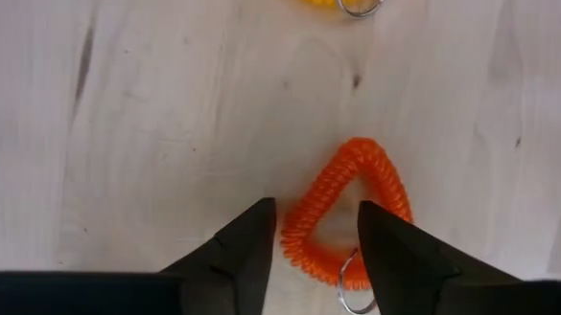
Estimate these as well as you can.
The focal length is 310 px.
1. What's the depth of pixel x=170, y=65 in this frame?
88 mm
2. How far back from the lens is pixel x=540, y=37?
99 mm
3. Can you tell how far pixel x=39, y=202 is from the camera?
91 mm
